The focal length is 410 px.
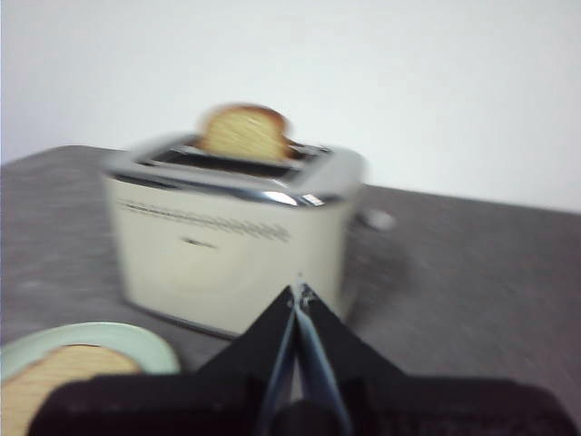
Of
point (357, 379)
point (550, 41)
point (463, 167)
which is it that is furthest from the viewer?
point (463, 167)

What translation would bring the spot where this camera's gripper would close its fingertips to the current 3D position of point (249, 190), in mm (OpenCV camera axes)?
(-40, -48, 207)

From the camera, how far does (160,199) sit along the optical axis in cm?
36.7

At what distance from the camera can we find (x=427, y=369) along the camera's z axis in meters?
0.402

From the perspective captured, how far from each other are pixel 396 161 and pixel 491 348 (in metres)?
0.426

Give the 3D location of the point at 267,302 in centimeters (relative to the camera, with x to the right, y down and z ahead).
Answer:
(-2.8, 8.0, 38.1)

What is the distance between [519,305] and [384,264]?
0.550ft

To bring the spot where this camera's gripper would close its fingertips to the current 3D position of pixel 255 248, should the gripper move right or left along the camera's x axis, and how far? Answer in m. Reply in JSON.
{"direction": "left", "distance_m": 0.037}

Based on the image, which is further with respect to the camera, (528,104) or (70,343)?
(528,104)

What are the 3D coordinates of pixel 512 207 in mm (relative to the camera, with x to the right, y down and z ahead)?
(380, -16, 729)

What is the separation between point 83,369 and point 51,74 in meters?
0.809

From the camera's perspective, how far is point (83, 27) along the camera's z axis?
33.69 inches

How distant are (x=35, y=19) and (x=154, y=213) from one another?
786 millimetres

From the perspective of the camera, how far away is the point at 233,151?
42.4 cm

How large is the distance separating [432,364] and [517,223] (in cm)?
37.7

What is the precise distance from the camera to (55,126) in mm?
997

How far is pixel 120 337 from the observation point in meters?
0.410

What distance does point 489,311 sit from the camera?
48.1 centimetres

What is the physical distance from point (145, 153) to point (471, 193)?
23.13 inches

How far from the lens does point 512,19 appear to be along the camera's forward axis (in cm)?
62.4

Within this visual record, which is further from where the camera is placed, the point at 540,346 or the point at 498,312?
the point at 498,312

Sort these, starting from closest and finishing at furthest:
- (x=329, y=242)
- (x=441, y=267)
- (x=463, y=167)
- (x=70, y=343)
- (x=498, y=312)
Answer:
(x=329, y=242) < (x=70, y=343) < (x=498, y=312) < (x=441, y=267) < (x=463, y=167)

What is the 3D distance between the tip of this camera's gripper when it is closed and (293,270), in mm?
225

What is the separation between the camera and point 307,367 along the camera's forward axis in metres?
0.106

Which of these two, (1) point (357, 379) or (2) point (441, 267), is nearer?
(1) point (357, 379)

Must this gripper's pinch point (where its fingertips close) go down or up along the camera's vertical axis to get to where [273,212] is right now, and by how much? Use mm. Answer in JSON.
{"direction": "up", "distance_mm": 30}

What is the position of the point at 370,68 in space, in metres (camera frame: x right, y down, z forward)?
(0.127, -0.259, 0.718)
